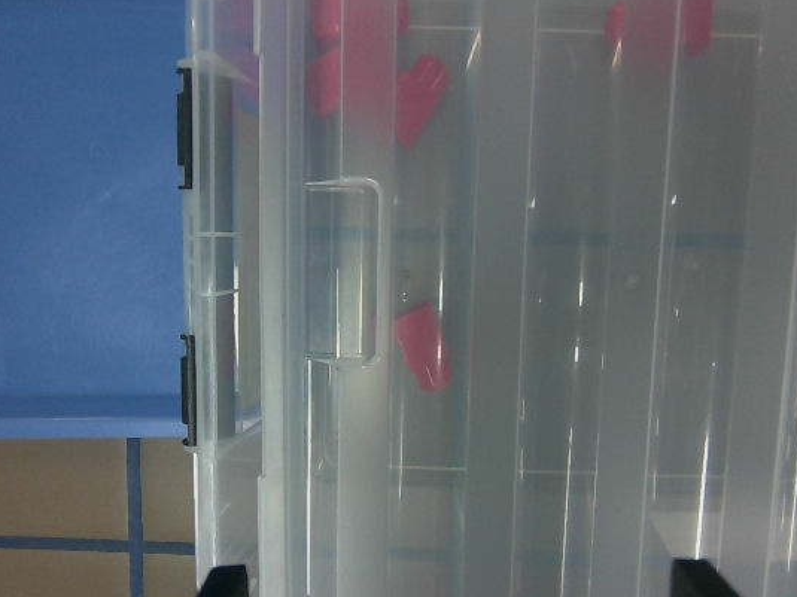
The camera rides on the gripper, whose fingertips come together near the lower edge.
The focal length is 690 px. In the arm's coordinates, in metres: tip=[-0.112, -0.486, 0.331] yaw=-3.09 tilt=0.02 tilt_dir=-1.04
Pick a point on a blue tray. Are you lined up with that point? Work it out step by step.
Blue tray: at (51, 207)
Spot straight below the gripper: (426, 364)
Gap right in the picture ≈ -0.255 m
Gap up in the picture ≈ 0.113 m
Picture right, in the arm's axes = (cos(yaw), sin(yaw)) = (cos(-3.09), sin(-3.09)) = (-0.999, -0.052)
Picture up, in the arm's axes = (-sin(yaw), cos(yaw)) = (0.052, -0.999)
Move = gap right × picture right + gap up × picture up = -0.255 × (-0.999, -0.052) + 0.113 × (0.052, -0.999) = (0.261, -0.100) m
New position = tip + move = (-0.112, -0.486) + (0.261, -0.100) = (0.149, -0.586) m
Distance to move = √(0.261² + (-0.100)²) = 0.280 m
Lined up (within 0.02 m)? 0.280 ≥ 0.02, so no
